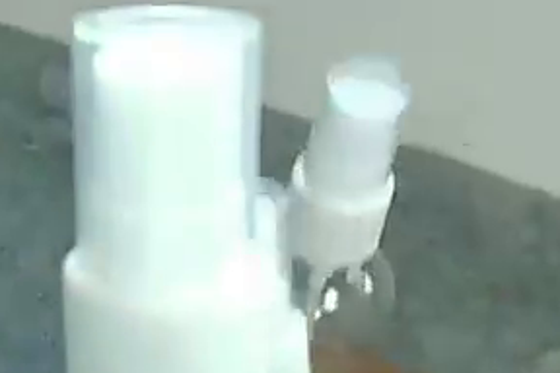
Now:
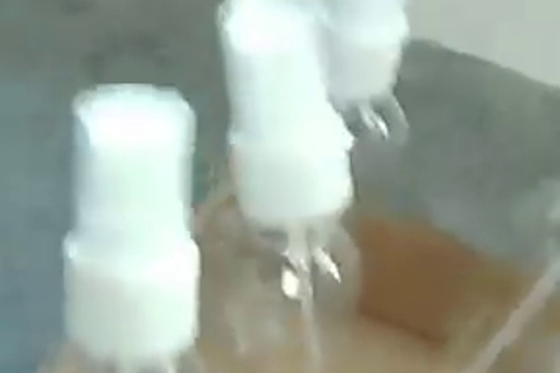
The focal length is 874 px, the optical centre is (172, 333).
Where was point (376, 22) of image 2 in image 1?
[359, 190]
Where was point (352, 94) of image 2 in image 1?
[336, 261]
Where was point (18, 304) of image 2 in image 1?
out of view
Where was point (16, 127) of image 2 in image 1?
out of view
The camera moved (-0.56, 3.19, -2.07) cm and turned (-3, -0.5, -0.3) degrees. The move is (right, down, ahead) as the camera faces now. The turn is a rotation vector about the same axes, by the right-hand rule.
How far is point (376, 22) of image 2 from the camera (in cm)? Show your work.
Match in image 1: (359, 190)
Lens distortion: small
With the camera's turn undone = (359, 190) rotated by (3, 0.5, 0.3) degrees = (370, 143)
Parallax in y = 143 - 22 = 121 px
Pixels from centre = 143 - 333 = -190 px
Depth = (focal length * move down - pixels from centre * move ahead) / parallax = (874 * 3.19 - (-190) * (-2.07)) / 121 = (2788.06 - 393.3) / 121 = 2394.76 / 121 = 19.8 cm
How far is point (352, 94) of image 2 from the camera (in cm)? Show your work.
Match in image 1: (336, 261)
Lens distortion: small
With the camera's turn undone = (336, 261) rotated by (3, 0.5, 0.3) degrees = (345, 215)
Parallax in y = 215 - 94 = 121 px
Pixels from centre = 215 - 333 = -118 px
Depth = (focal length * move down - pixels from centre * move ahead) / parallax = (874 * 3.19 - (-118) * (-2.07)) / 121 = (2788.06 - 244.26) / 121 = 2543.8 / 121 = 21.0 cm
